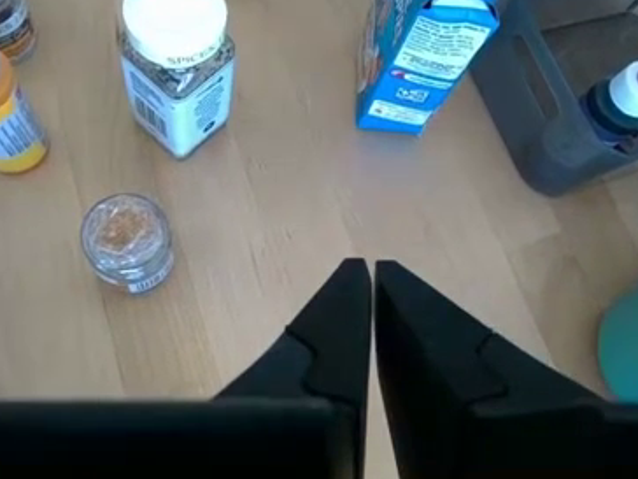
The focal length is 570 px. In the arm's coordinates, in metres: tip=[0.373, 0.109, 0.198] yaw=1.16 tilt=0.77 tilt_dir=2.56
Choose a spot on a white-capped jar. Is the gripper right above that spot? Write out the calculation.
White-capped jar: pixel (177, 44)
Spot straight below the gripper: (274, 373)
Gap right in the image ≈ -0.055 m
Gap up in the image ≈ 0.124 m
Image right, in the arm's axes = (cos(yaw), sin(yaw)) = (cos(1.16), sin(1.16)) = (0.399, 0.917)
Image up, in the arm's axes = (-sin(yaw), cos(yaw)) = (-0.917, 0.399)
Move = gap right × image right + gap up × image up = -0.055 × (0.399, 0.917) + 0.124 × (-0.917, 0.399) = (-0.136, -0.001) m
Goal = tip + move = (0.373, 0.109) + (-0.136, -0.001) = (0.237, 0.108) m
Distance to move = √((-0.136)² + (-0.001)²) = 0.136 m
Lined up (within 0.02 m)? 0.136 ≥ 0.02, so no
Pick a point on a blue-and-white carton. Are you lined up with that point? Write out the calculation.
Blue-and-white carton: pixel (432, 18)
Spot straight below the gripper: (274, 373)
Gap right in the image ≈ 0.057 m
Gap up in the image ≈ 0.149 m
Image right, in the arm's axes = (cos(yaw), sin(yaw)) = (cos(1.16), sin(1.16)) = (0.399, 0.917)
Image up, in the arm's axes = (-sin(yaw), cos(yaw)) = (-0.917, 0.399)
Move = gap right × image right + gap up × image up = 0.057 × (0.399, 0.917) + 0.149 × (-0.917, 0.399) = (-0.114, 0.112) m
Goal = tip + move = (0.373, 0.109) + (-0.114, 0.112) = (0.259, 0.221) m
Distance to move = √((-0.114)² + 0.112²) = 0.160 m
Lined up (within 0.02 m)? 0.160 ≥ 0.02, so no
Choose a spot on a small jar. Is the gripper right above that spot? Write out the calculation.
Small jar: pixel (127, 235)
Spot straight below the gripper: (274, 373)
Gap right in the image ≈ -0.074 m
Gap up in the image ≈ 0.054 m
Image right, in the arm's axes = (cos(yaw), sin(yaw)) = (cos(1.16), sin(1.16)) = (0.399, 0.917)
Image up, in the arm's axes = (-sin(yaw), cos(yaw)) = (-0.917, 0.399)
Move = gap right × image right + gap up × image up = -0.074 × (0.399, 0.917) + 0.054 × (-0.917, 0.399) = (-0.079, -0.046) m
Goal = tip + move = (0.373, 0.109) + (-0.079, -0.046) = (0.294, 0.063) m
Distance to move = √((-0.079)² + (-0.046)²) = 0.091 m
Lined up (within 0.02 m)? 0.091 ≥ 0.02, so no
